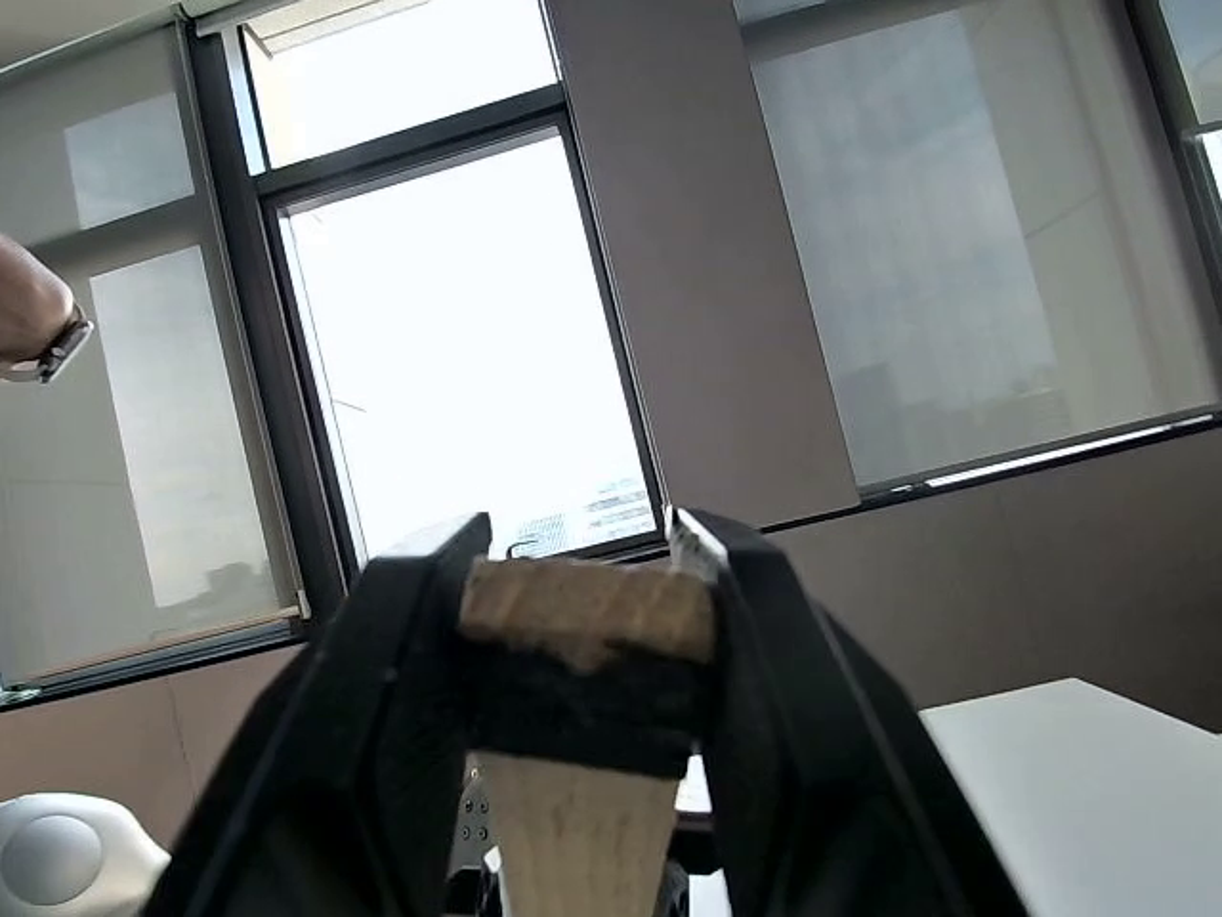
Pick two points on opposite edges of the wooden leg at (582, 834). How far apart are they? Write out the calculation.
Real size ≈ 2.9 cm
Edges: (491, 834), (671, 834)
Apparent size = 671 - 491 = 180 px
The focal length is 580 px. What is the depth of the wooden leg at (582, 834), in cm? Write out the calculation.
Depth = focal length * real size / apparent size = 580 * 2.9 / 180 = 9.3 cm
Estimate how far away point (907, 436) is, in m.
1.52
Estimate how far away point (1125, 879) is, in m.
0.44
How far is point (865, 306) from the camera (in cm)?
153.0
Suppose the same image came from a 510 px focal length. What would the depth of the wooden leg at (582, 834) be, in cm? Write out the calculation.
Depth = focal length * real size / apparent size = 510 * 2.9 / 180 = 8.2 cm
